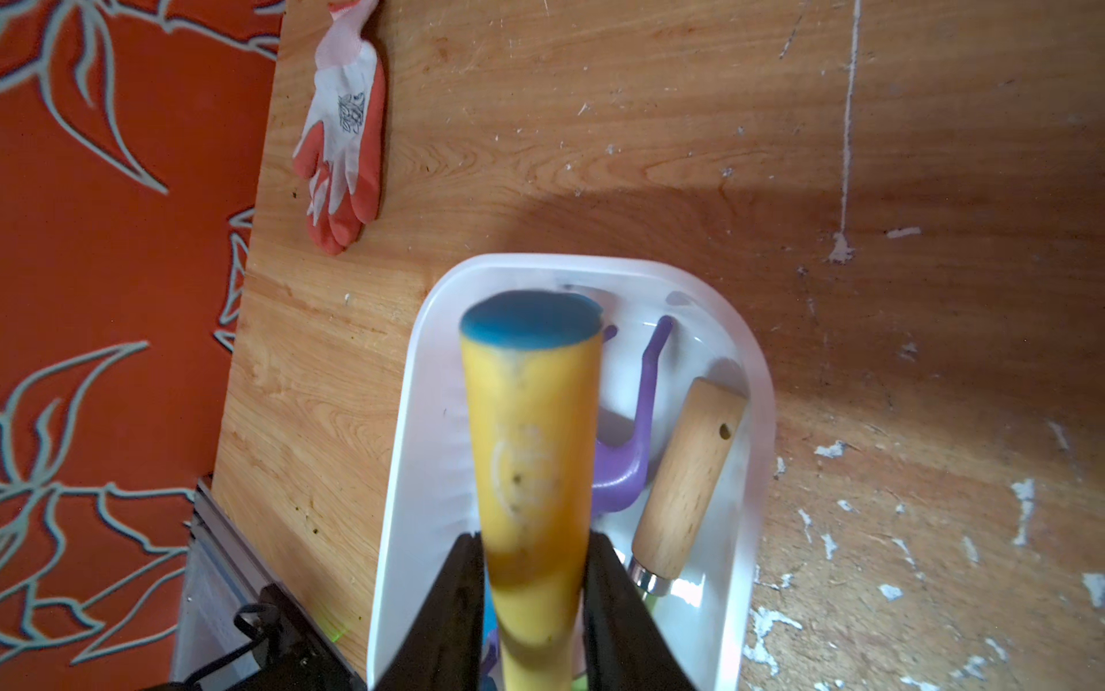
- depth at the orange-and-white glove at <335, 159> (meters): 0.328
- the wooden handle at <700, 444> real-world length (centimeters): 7.9
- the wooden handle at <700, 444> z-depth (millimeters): 164
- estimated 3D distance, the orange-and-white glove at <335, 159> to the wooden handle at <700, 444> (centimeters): 34.4
